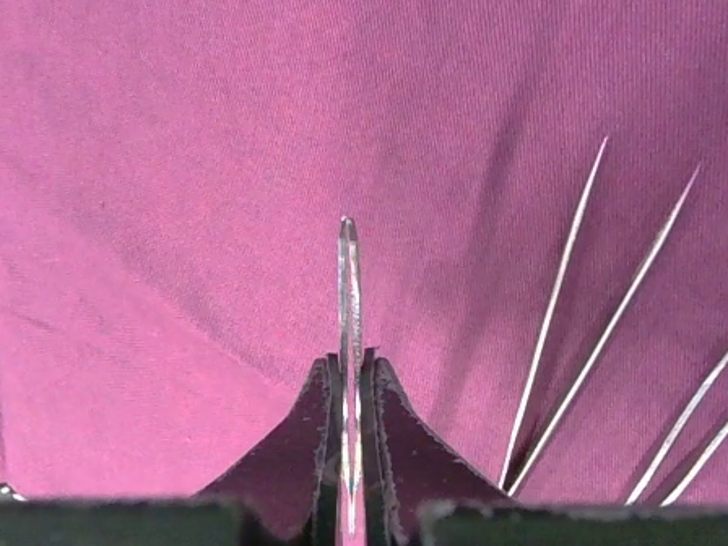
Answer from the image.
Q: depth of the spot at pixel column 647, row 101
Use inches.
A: 5.0in.
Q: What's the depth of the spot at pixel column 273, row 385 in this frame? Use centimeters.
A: I'd estimate 19.9cm.
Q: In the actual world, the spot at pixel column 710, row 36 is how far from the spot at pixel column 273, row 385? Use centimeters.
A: It comes to 13.6cm.
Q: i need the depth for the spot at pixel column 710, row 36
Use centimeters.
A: It's 12.0cm away.
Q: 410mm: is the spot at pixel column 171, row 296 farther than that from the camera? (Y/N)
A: N
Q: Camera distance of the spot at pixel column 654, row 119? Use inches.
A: 5.1in or so.
